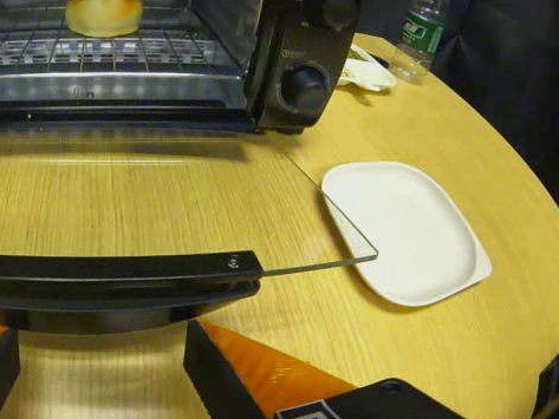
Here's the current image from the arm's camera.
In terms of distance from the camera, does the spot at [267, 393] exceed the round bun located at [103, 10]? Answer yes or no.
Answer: no
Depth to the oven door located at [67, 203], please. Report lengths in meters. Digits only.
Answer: 0.193
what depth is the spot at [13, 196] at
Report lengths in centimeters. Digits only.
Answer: 18.1
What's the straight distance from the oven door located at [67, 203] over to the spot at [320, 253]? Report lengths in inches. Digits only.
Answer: 6.2
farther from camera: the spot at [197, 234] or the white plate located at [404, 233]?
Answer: white plate located at [404, 233]
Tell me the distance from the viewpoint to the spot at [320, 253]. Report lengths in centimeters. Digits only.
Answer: 23.3
